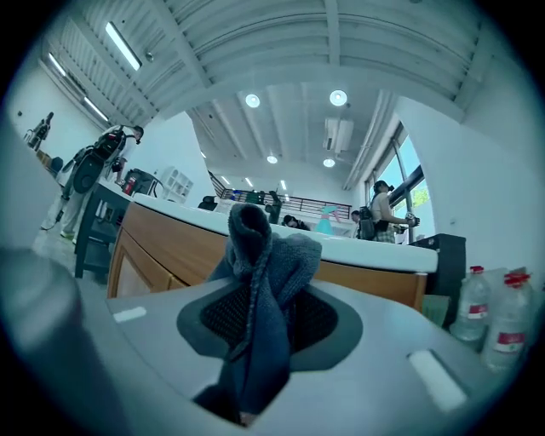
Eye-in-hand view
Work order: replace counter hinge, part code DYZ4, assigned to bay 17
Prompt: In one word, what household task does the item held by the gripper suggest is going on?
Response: Cleaning

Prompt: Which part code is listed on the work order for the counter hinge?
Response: The part code listed is DYZ4.

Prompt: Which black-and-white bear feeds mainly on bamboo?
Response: The giant panda

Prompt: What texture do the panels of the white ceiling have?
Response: Ridged, with parallel lines

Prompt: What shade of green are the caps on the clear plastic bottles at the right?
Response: The caps on those bottles are red, not green.

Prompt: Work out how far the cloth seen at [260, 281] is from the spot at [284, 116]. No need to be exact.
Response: 6.2 m

